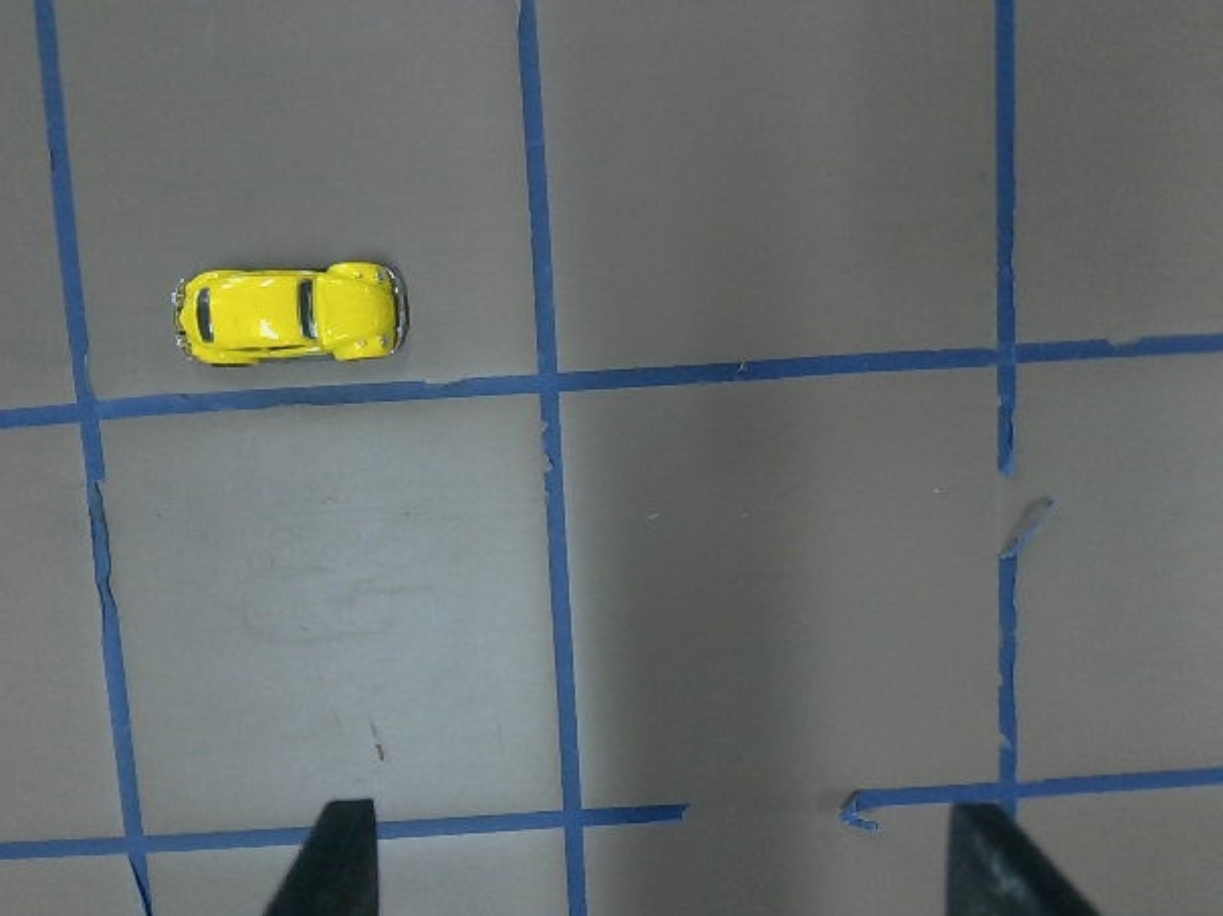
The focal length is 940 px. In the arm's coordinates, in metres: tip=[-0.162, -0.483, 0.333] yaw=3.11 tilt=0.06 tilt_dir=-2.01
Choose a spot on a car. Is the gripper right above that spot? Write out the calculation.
Car: pixel (239, 317)
Going straight down, the gripper lands at: (597, 556)
Gap right in the image ≈ -0.170 m
Gap up in the image ≈ 0.125 m
Image right, in the arm's axes = (cos(yaw), sin(yaw)) = (cos(3.11), sin(3.11)) = (-1.000, 0.032)
Image up, in the arm's axes = (-sin(yaw), cos(yaw)) = (-0.032, -1.000)
Move = gap right * image right + gap up * image up = -0.170 * (-1.000, 0.032) + 0.125 * (-0.032, -1.000) = (0.166, -0.130) m
Goal = tip + move = (-0.162, -0.483) + (0.166, -0.130) = (0.004, -0.613) m
Length of the move = sqrt(0.166^2 + (-0.130)^2) = 0.211 m
Lined up (within 0.02 m)? 0.211 >= 0.02, so no
